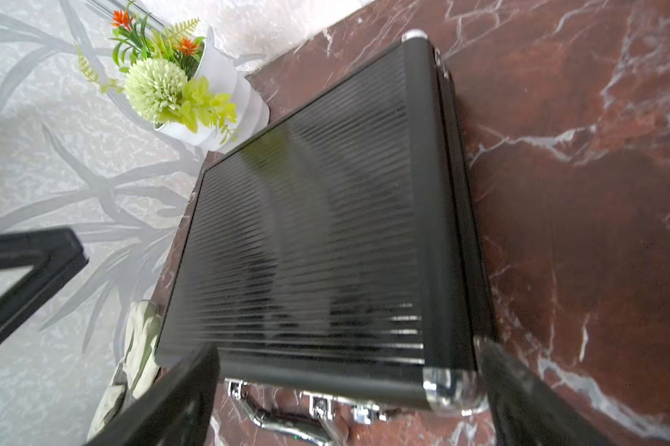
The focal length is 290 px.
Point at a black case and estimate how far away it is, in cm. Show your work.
Position in the image: (330, 281)
Edges: (316, 392), (373, 58)
Span in pixels = sqrt((373 - 316)^2 + (392 - 58)^2) = 339 px
Real span ≈ 19.7 cm
Depth = focal length * real span / span in pixels = 290 * 19.7 / 339 = 16.9 cm
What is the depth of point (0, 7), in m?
0.43
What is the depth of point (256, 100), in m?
0.42
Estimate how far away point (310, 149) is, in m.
0.22
